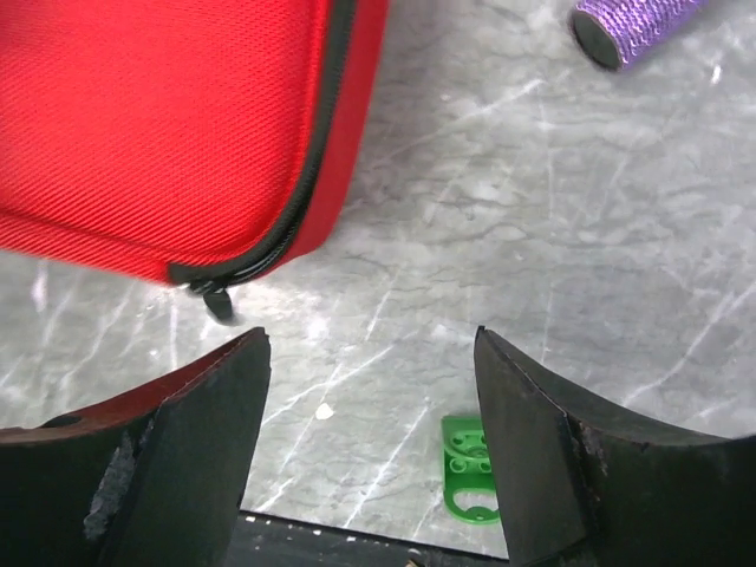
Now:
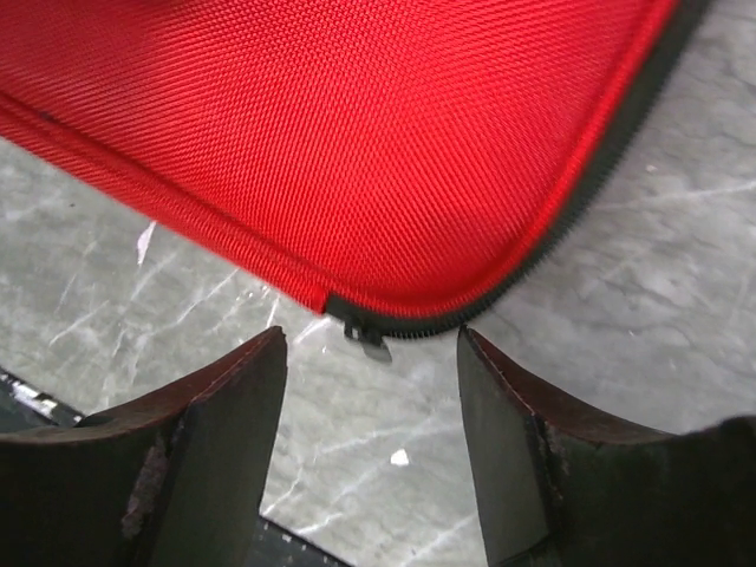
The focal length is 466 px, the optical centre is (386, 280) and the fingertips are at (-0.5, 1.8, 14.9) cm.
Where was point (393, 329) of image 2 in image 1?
[228, 272]
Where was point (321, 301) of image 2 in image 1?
[165, 273]
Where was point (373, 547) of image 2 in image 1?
[328, 500]
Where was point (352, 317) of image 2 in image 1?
[192, 278]
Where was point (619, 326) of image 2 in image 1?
[464, 237]
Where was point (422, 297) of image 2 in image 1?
[239, 239]
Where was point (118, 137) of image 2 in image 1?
out of view
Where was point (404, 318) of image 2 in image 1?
[229, 261]
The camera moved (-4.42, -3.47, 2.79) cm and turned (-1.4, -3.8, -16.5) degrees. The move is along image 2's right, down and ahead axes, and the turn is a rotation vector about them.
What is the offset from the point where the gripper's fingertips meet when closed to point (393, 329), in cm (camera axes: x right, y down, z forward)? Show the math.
Same point in image 1: (228, 272)
Lens distortion: small
Corrected for the turn = (228, 272) rotated by (1.4, 3.8, 16.5) degrees = (271, 222)
Shift in x = 271 - 393 = -122 px
Pixels from centre = 271 - 386 = -115 px
Depth = (focal length · move right - pixels from centre · move ahead) / shift = (466 · (-4.42) - (-115) · 2.79) / (-122) = (-2059.72 - (-320.85)) / (-122) = -1738.87 / (-122) = 14.3 cm
Right of the camera = (x - centre x) · depth / focal length = (393 - 386) · 14.3 / 466 = 0.2 cm
Down from the camera = (y - centre y) · depth / focal length = (329 - 280) · 14.3 / 466 = 1.5 cm
From the fingertips = (right, down, depth) - fingertips = (0.2, 1.5, 14.3) - (-0.5, 1.8, 14.9) = (0.7, -0.3, -0.6) cm
Would the fingertips close on that exact spot? yes
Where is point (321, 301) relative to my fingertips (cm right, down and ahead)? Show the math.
Same point in image 1: (165, 273)
Lens distortion: small
Corrected for the turn = (165, 273) rotated by (1.4, 3.8, 16.5) degrees = (213, 206)
Shift in x = 213 - 321 = -108 px
Pixels from centre = 213 - 386 = -173 px
Depth = (focal length · move right - pixels from centre · move ahead) / shift = (466 · (-4.42) - (-173) · 2.79) / (-108) = (-2059.72 - (-482.67)) / (-108) = -1577.05 / (-108) = 14.6 cm
Right of the camera = (x - centre x) · depth / focal length = (321 - 386) · 14.6 / 466 = -2.0 cm
Down from the camera = (y - centre y) · depth / focal length = (301 - 280) · 14.6 / 466 = 0.7 cm
From the fingertips = (right, down, depth) - fingertips = (-2.0, 0.7, 14.6) - (-0.5, 1.8, 14.9) = (-1.5, -1.1, -0.3) cm
Would the fingertips close on that exact spot? maybe
